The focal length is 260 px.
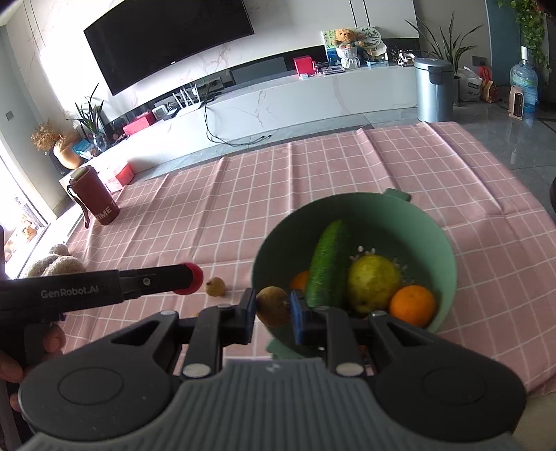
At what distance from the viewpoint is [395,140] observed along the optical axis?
0.493m

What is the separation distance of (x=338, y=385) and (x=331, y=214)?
0.264 meters

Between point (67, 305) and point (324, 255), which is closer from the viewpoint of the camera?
point (67, 305)

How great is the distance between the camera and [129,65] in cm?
140.6

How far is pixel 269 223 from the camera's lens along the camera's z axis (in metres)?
0.413

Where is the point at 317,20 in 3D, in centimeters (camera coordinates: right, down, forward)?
(29.3, -144.6, 131.0)

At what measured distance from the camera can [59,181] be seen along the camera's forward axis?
1.985 meters

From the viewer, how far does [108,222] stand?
593 mm

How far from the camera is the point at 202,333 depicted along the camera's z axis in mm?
77

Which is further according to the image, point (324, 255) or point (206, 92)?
point (206, 92)

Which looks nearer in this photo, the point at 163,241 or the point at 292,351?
the point at 292,351

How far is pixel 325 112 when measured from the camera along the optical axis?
1.588m

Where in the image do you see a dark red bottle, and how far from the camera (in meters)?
(93,201), 0.544 meters

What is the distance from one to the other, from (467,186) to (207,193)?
501 mm

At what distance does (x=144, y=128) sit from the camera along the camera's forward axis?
5.890 ft

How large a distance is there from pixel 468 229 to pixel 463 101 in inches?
75.62

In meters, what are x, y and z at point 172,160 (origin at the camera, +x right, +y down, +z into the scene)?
(-0.784, -0.563, 1.851)

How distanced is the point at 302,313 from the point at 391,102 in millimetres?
1844
